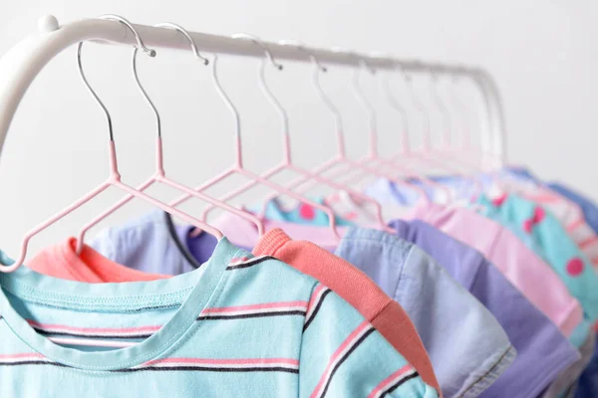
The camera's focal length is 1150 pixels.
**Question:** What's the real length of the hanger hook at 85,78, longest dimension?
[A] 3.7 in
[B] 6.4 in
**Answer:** A

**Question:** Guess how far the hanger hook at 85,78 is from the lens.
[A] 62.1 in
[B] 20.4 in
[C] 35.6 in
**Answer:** C

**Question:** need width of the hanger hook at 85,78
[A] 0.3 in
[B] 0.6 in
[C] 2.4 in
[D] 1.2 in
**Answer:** C

